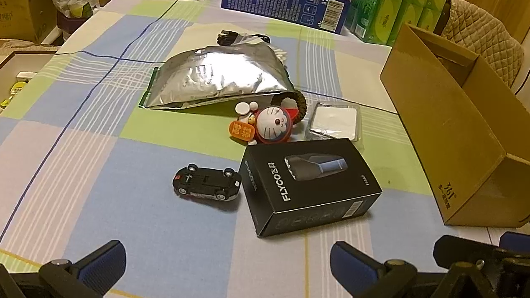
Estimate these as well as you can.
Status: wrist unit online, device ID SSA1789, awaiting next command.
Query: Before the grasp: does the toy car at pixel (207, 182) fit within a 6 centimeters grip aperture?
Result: Yes
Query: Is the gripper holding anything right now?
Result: No, nothing
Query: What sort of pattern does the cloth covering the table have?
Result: A checked pattern with pastel blocks
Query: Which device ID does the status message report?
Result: The reported device ID is SSA1789.
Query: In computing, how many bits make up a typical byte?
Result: Eight bits
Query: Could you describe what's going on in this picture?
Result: A cloth-covered table holds a small dark box, an upside-down toy car, a red and white cat-like figurine and a shiny silver pouch. An open cardboard box sits on the right, with more packages at the back. Dark gripper parts show along the bottom edge.
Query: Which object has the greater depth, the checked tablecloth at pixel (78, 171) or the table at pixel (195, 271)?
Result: checked tablecloth
